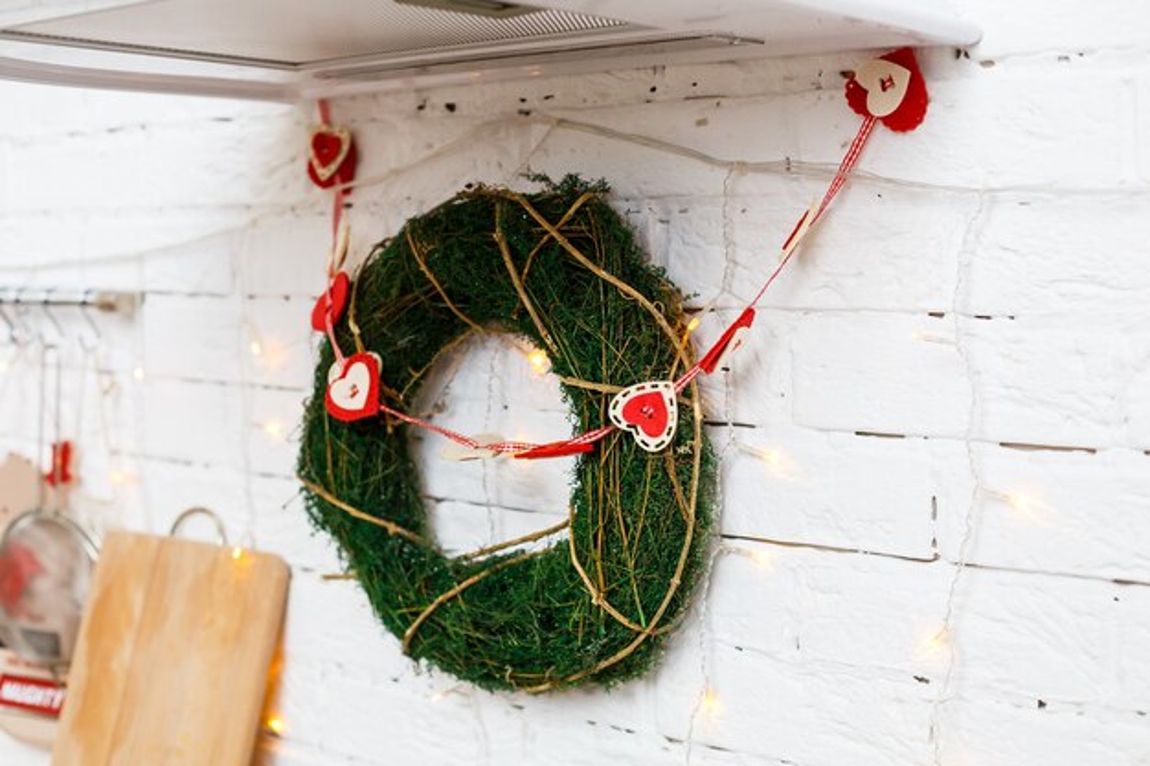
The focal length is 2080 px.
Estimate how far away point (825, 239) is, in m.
1.380
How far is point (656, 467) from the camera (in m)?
1.401
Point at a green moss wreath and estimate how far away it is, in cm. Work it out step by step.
Pixel: (612, 489)
Opposite edges: (498, 191), (542, 687)
Apparent span = √((542 - 498)² + (687 - 191)²) = 498 px
True span ≈ 34.6 cm
Depth = focal length · true span / apparent span = 2080 · 34.6 / 498 = 144.5 cm
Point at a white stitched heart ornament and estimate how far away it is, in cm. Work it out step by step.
Pixel: (647, 414)
Opposite edges: (625, 388), (669, 443)
Apparent span = √((669 - 625)² + (443 - 388)²) = 70 px
True span ≈ 4.7 cm
Depth = focal length · true span / apparent span = 2080 · 4.7 / 70 = 139.7 cm
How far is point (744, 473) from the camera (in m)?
1.426
